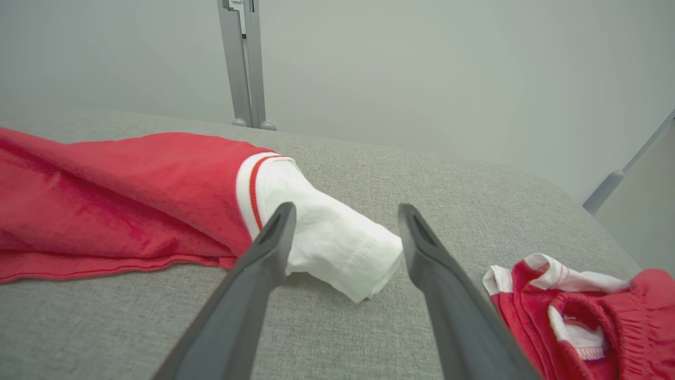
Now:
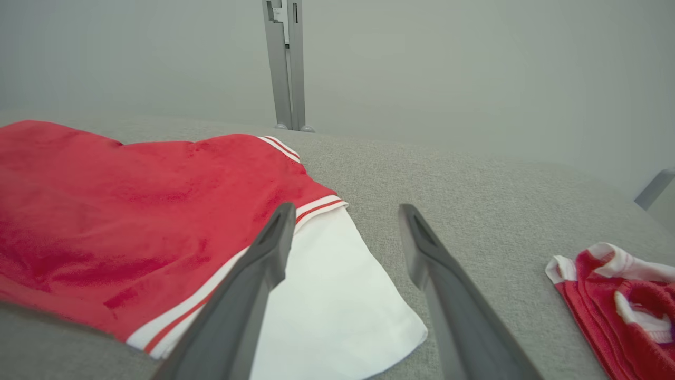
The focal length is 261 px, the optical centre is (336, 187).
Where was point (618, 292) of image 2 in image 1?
[551, 306]
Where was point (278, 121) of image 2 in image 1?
[236, 116]
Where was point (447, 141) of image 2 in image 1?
[409, 141]
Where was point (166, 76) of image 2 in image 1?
[112, 64]
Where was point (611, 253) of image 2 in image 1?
[547, 264]
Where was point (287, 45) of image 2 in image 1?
[243, 35]
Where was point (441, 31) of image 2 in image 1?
[402, 29]
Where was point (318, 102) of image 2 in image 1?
[279, 97]
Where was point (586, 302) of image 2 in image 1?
[520, 316]
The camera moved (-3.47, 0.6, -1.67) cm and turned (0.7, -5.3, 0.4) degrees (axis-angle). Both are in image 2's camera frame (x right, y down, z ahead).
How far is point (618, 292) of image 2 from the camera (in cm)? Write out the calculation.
In image 1: (551, 306)
Lens distortion: too large to triangulate
Depth by eye ≈ 15.5 cm
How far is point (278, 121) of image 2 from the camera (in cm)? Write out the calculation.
In image 1: (236, 116)
Lens distortion: small
With the camera's turn undone = (236, 116) rotated by (-0.7, 5.3, -0.4) degrees = (263, 122)
Shift in x = 263 - 278 = -15 px
Pixels from centre = 263 - 336 = -73 px
Depth = (focal length · move right - pixels from centre · move ahead) / shift = (261 · (-3.47) - (-73) · (-1.67)) / (-15) = (-905.67 - 121.91) / (-15) = -1027.58 / (-15) = 68.5 cm
